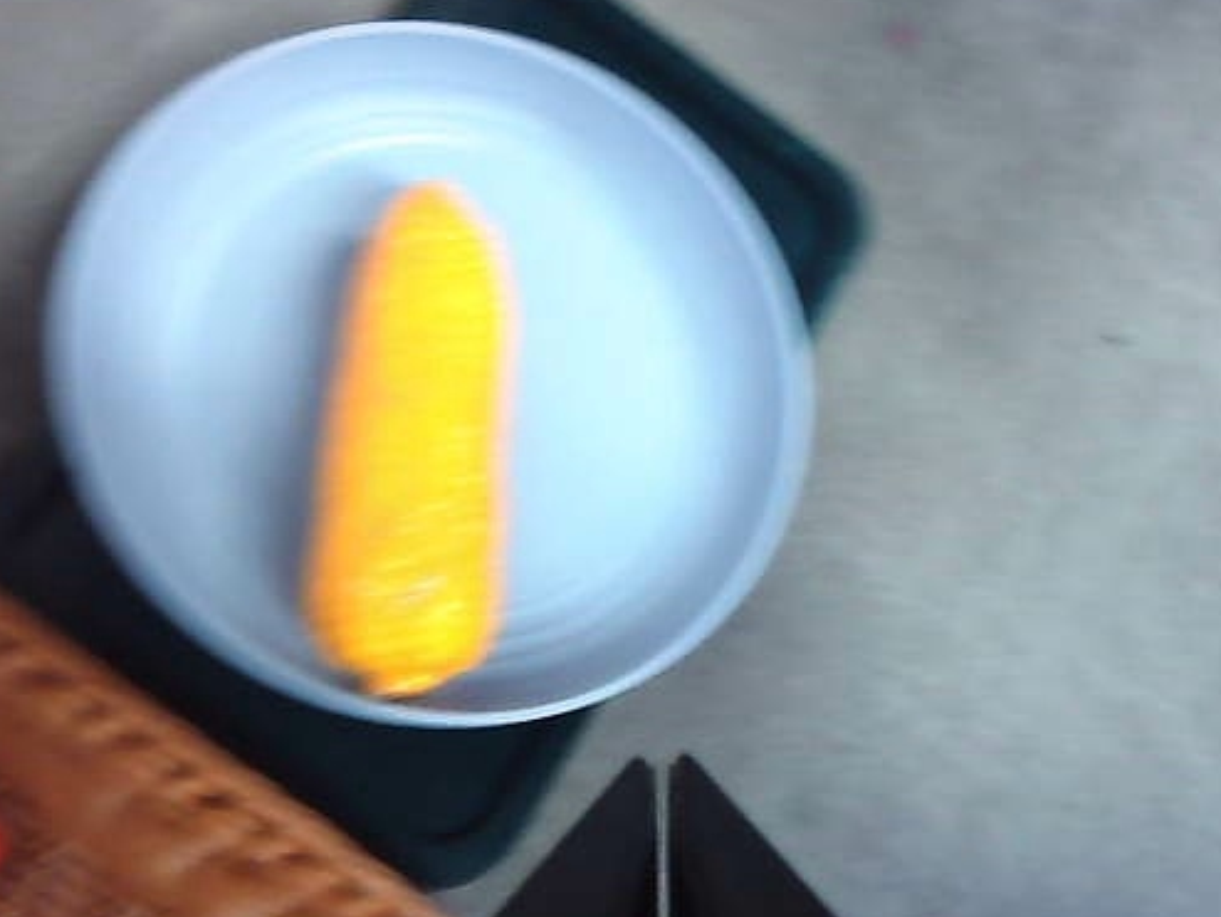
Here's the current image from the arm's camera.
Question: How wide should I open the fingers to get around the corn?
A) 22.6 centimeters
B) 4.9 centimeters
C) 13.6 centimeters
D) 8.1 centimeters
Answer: B

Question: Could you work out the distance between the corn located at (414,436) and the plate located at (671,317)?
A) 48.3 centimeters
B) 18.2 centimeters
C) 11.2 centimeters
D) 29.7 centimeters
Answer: C

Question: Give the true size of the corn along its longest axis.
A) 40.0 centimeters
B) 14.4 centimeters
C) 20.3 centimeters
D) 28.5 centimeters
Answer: B

